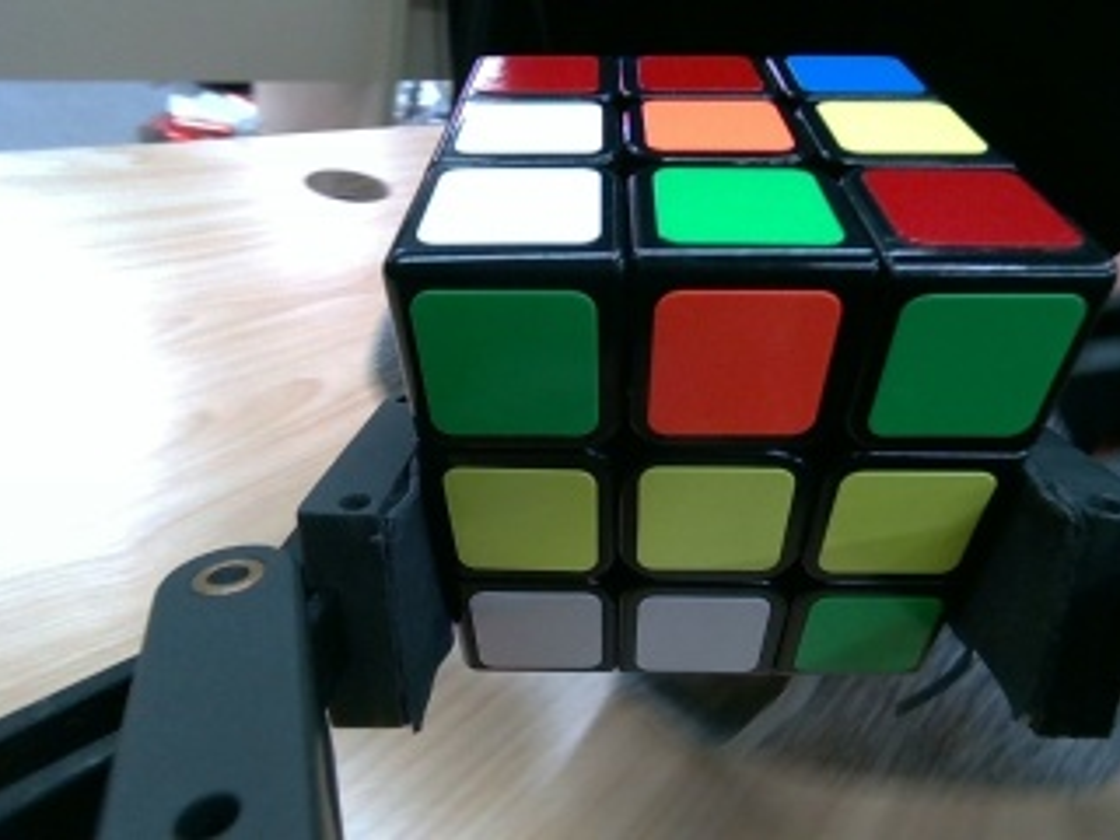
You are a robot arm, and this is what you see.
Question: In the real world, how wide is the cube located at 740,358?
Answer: 6.2 cm.

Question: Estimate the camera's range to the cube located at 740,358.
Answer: 7.1 cm.

